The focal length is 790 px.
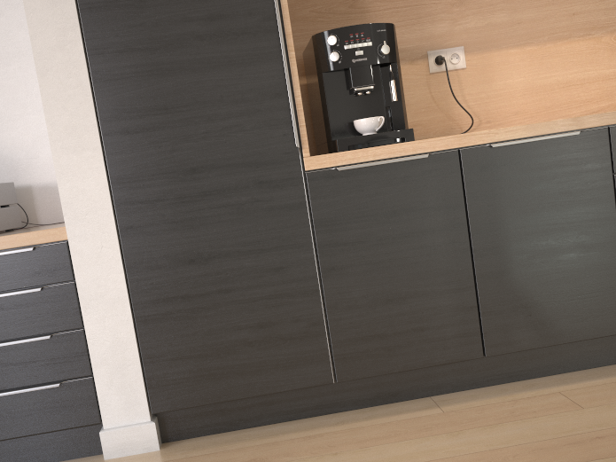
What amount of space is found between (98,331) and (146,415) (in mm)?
310

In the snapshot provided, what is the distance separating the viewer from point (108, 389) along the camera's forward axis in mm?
2467

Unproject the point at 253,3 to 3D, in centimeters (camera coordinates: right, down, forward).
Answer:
(-17, -69, 243)

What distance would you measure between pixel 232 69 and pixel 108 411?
114 cm

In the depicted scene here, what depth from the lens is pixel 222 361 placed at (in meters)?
2.50

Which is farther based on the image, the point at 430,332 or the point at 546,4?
the point at 546,4

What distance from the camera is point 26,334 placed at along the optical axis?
244cm

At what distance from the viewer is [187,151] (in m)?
2.44

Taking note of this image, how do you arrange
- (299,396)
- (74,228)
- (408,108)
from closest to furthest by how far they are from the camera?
(74,228), (299,396), (408,108)

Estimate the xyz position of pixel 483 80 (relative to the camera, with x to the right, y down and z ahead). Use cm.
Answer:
(69, -59, 312)

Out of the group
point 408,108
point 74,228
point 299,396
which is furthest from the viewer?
point 408,108

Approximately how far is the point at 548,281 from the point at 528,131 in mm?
492

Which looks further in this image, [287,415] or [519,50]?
[519,50]

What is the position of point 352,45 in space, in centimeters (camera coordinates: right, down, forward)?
(14, -60, 258)

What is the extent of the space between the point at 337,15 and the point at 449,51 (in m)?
0.46

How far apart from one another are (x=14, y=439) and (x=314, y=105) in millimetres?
1519

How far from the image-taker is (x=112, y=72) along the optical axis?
7.90ft

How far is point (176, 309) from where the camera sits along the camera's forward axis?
247 cm

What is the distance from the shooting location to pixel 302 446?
2.32 m

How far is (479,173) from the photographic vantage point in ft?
8.32

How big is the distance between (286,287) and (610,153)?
1138mm

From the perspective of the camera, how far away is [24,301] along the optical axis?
2.43 m

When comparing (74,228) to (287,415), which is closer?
(74,228)
